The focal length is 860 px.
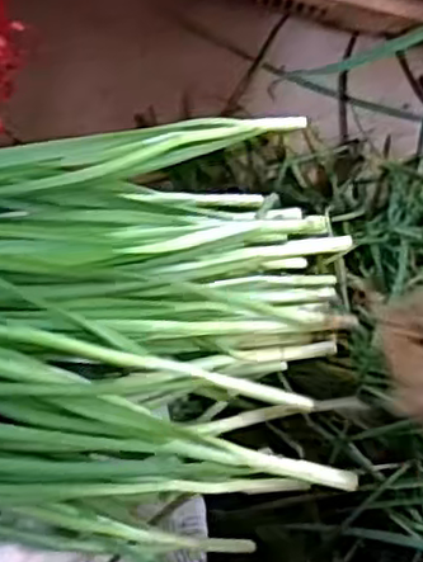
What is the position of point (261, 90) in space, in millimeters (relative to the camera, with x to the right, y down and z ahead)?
(46, -180, 806)

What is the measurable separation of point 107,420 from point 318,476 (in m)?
0.084

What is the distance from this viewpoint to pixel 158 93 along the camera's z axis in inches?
31.97

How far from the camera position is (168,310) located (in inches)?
12.60

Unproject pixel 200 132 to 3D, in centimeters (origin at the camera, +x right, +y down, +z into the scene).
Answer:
(-0.5, -6.2, 35.4)

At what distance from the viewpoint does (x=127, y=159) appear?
34.2 centimetres

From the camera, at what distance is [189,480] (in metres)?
0.352

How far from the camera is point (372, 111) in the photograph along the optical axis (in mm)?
823

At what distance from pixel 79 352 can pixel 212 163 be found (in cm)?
51.2

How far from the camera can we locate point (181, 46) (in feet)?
2.656

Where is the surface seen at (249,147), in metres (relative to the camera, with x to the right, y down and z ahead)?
(0.035, -0.125, 0.803)

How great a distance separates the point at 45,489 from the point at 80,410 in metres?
0.048

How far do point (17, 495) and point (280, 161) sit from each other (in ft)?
1.728

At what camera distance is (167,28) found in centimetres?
81.2

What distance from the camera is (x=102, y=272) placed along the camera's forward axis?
30.8cm

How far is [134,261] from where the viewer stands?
31.4cm
